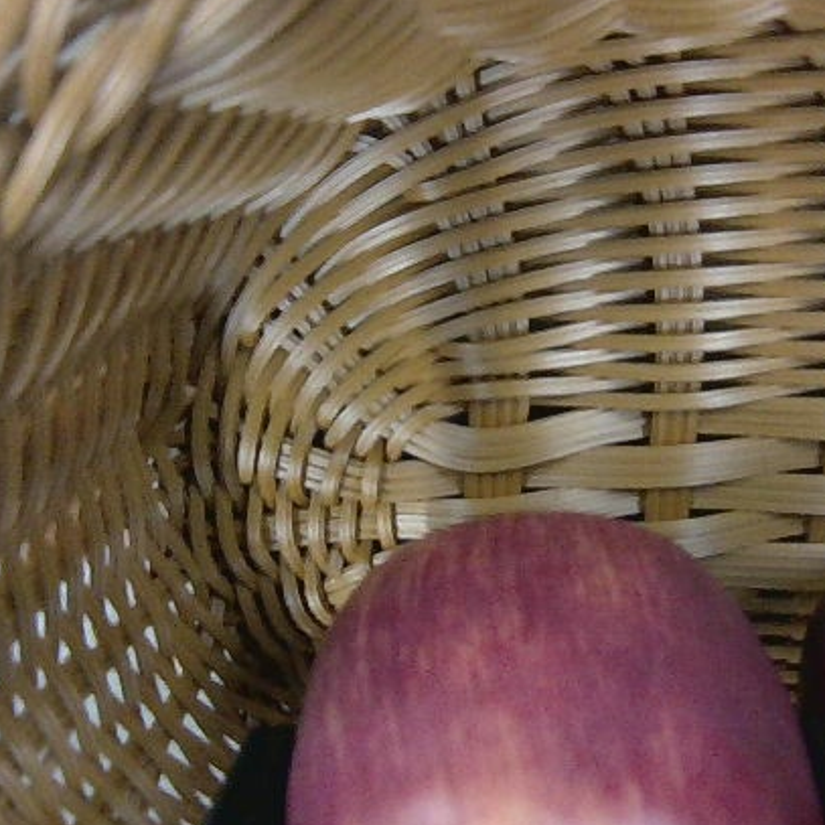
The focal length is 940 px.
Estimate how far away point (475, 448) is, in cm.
17.5
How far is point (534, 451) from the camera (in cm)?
17.5
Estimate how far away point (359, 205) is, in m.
0.158
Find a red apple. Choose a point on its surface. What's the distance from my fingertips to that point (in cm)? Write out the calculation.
Where the fingertips would meet: at (540, 757), depth ≈ 16.0 cm
Red apple: at (550, 714), depth ≈ 11.8 cm
Ahead = object depth - fingertip depth = 11.8 - 16.0 = -4.2 cm
Right of the fingertips ≈ -0.2 cm
Down from the fingertips ≈ -2.1 cm
Straight-line distance = √(ahead² + right² + down²) = √((-4.2)² + (-0.2)² + (-2.1)²) = 4.7 cm
